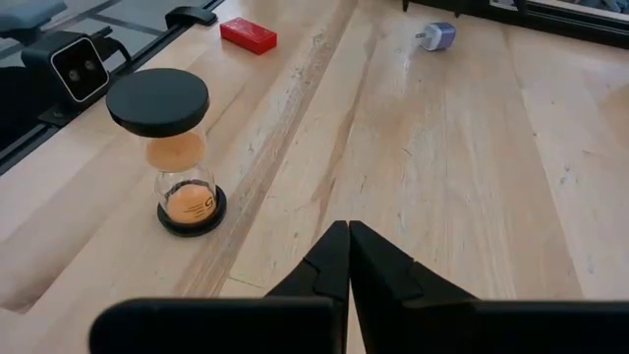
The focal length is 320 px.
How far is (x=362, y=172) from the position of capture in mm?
270

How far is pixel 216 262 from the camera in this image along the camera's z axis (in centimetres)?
20.4

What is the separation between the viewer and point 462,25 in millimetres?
505

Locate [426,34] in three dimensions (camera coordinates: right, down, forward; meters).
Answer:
(0.148, -0.194, 0.427)

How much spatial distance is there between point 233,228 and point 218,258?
2.3cm

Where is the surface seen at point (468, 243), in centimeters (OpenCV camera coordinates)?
(11.3, 4.8, 23.5)

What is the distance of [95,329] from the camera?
36mm

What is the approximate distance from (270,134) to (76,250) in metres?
0.17

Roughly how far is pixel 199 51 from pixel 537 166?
37.8 cm

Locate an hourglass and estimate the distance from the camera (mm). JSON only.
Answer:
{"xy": [182, 156], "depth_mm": 168}

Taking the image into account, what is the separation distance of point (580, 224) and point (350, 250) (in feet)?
0.90

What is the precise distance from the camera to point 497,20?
1.743 ft

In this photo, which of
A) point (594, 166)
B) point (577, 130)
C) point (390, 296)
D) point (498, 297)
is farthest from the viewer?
point (577, 130)

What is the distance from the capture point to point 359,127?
0.31 metres

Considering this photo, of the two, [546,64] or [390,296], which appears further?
[546,64]

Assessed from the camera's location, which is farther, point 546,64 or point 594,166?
point 546,64

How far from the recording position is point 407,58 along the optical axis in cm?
41.1

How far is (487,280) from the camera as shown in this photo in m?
0.22
